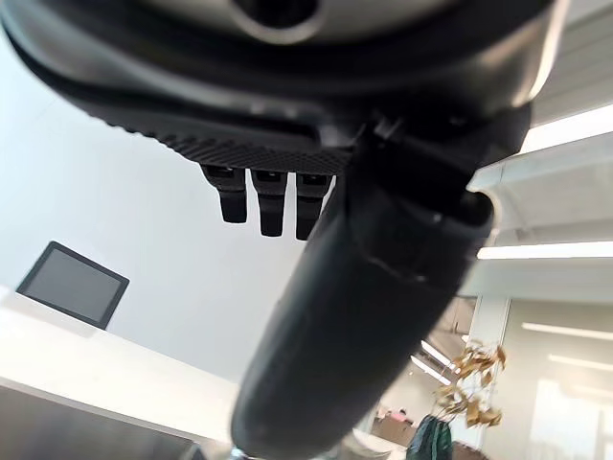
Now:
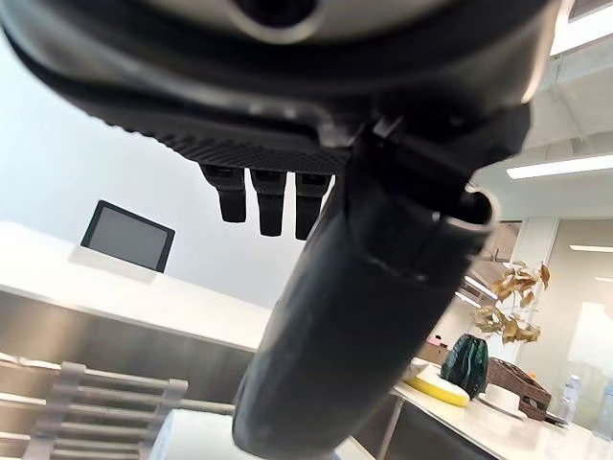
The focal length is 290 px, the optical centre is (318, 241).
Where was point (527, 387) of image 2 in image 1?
out of view
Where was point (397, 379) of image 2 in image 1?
on the gripper
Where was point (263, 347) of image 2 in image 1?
on the gripper
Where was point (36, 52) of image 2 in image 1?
on the gripper
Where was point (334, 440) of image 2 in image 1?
on the gripper
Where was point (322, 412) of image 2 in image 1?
on the gripper
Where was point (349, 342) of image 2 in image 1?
on the gripper
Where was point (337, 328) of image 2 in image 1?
on the gripper
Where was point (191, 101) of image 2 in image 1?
on the gripper
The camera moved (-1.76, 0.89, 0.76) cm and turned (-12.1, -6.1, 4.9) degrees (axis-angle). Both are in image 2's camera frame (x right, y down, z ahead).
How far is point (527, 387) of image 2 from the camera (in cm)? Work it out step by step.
Same point in image 1: out of view, so can't triangulate
Estimated depth ≈ 105.9 cm
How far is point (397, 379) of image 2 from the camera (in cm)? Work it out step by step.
Same point in image 1: it moves with the camera, so can't triangulate
Estimated depth ≈ 6.9 cm
